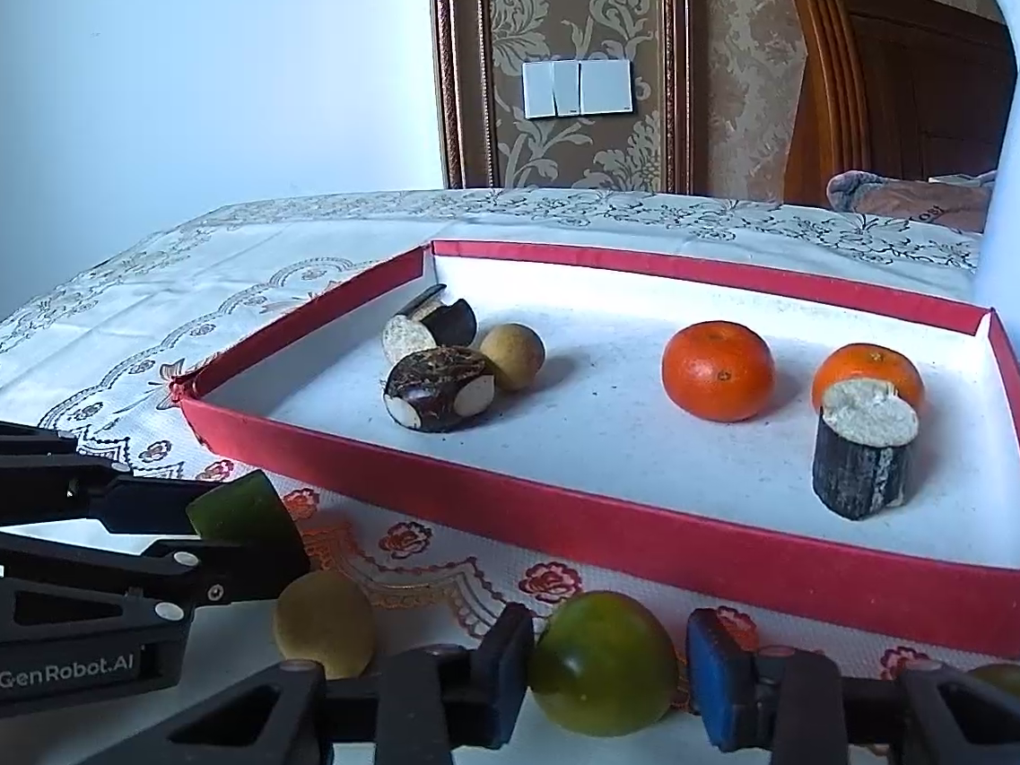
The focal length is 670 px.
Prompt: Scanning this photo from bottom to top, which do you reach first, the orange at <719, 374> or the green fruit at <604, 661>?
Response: The green fruit.

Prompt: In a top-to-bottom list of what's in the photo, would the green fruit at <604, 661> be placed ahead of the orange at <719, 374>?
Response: No.

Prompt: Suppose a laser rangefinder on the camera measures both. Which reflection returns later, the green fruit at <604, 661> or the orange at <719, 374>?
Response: The orange.

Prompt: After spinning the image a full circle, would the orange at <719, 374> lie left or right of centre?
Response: Right.

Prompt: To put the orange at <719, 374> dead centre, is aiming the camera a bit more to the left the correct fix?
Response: No.

